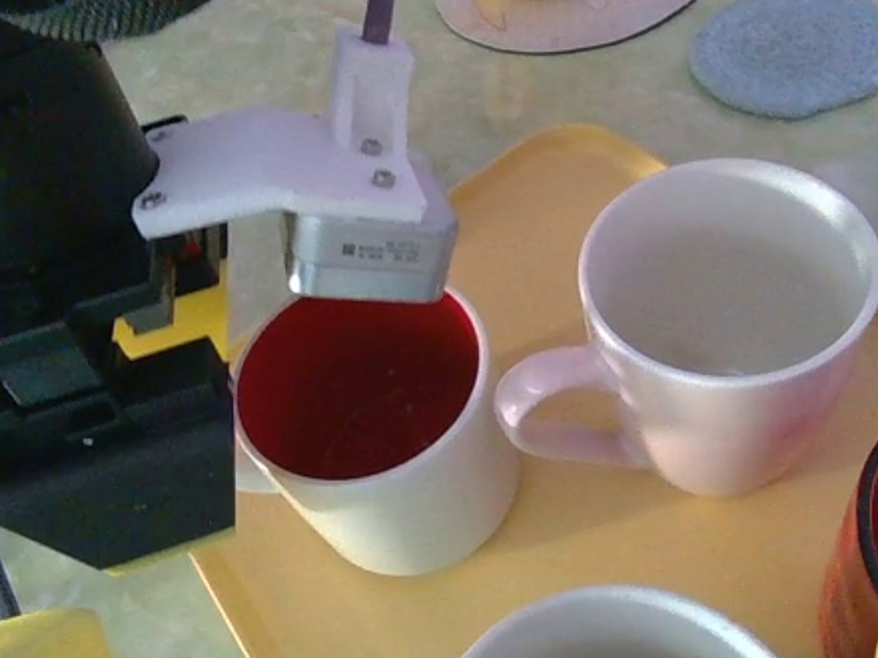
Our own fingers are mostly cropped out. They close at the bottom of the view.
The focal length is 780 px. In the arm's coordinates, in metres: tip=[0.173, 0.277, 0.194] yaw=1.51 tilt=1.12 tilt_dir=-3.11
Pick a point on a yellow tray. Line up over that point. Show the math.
Yellow tray: pixel (591, 154)
Spot straight below the gripper: below the image
Gap right in the image ~ 0.026 m
Gap up in the image ~ 0.288 m
Image right, in the arm's axes = (cos(yaw), sin(yaw)) = (cos(1.51), sin(1.51)) = (0.061, 0.998)
Image up, in the arm's axes = (-sin(yaw), cos(yaw)) = (-0.998, 0.061)
Move = gap right * image right + gap up * image up = 0.026 * (0.061, 0.998) + 0.288 * (-0.998, 0.061) = (-0.286, 0.044) m
Goal = tip + move = (0.173, 0.277) + (-0.286, 0.044) = (-0.113, 0.321) m
Distance to move = sqrt((-0.286)**2 + 0.044**2) = 0.289 m
Lined up to begin with (within 0.02 m)? 0.289 >= 0.02, so no
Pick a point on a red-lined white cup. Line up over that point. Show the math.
Red-lined white cup: pixel (364, 431)
Spot straight below the gripper: below the image
Gap right in the image ~ -0.083 m
Gap up in the image ~ 0.138 m
Image right, in the arm's axes = (cos(yaw), sin(yaw)) = (cos(1.51), sin(1.51)) = (0.061, 0.998)
Image up, in the arm's axes = (-sin(yaw), cos(yaw)) = (-0.998, 0.061)
Move = gap right * image right + gap up * image up = -0.083 * (0.061, 0.998) + 0.138 * (-0.998, 0.061) = (-0.143, -0.074) m
Goal = tip + move = (0.173, 0.277) + (-0.143, -0.074) = (0.030, 0.203) m
Distance to move = sqrt((-0.143)**2 + (-0.074)**2) = 0.161 m
Lined up to begin with (within 0.02 m)? 0.161 >= 0.02, so no
